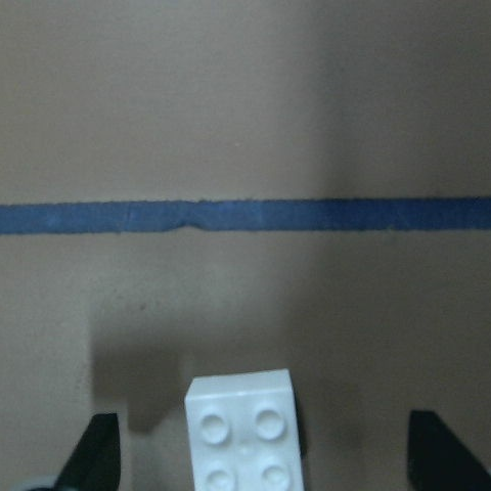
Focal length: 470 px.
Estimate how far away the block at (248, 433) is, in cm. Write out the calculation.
Actual span: about 3.1 cm
Edges: (189, 439), (296, 429)
Apparent span = sqrt((296 - 189)^2 + (439 - 429)^2) = 107 px
Depth = focal length * actual span / apparent span = 470 * 3.1 / 107 = 13.6 cm
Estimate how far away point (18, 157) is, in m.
0.156
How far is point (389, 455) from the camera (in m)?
0.150
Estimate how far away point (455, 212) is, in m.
0.147
